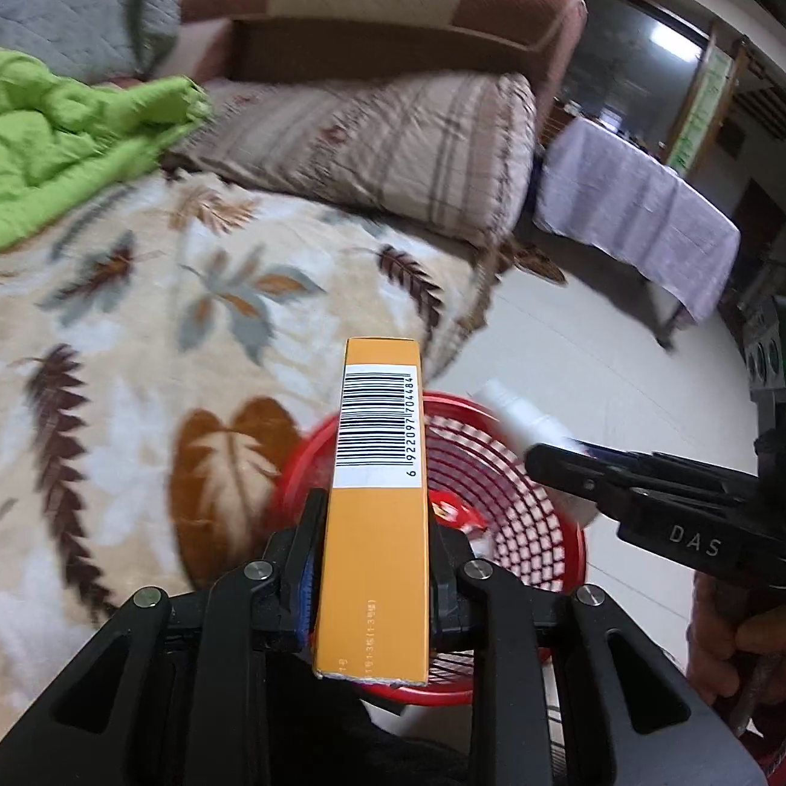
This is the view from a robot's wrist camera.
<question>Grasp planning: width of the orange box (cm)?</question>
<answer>2.4 centimeters.</answer>
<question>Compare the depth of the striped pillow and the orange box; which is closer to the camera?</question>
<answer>The orange box.</answer>
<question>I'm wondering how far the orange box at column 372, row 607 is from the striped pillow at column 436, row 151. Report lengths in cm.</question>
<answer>50.4 centimeters.</answer>
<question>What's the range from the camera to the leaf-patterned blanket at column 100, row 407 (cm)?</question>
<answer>20.9 centimeters.</answer>
